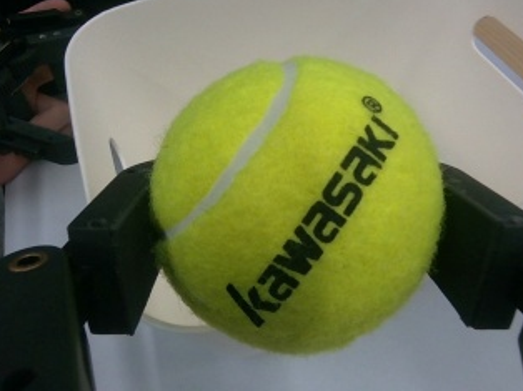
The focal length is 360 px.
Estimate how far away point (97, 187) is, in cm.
14.9
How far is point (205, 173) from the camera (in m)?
0.071
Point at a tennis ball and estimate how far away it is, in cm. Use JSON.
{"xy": [297, 187], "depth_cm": 6.7}
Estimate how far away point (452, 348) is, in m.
0.236
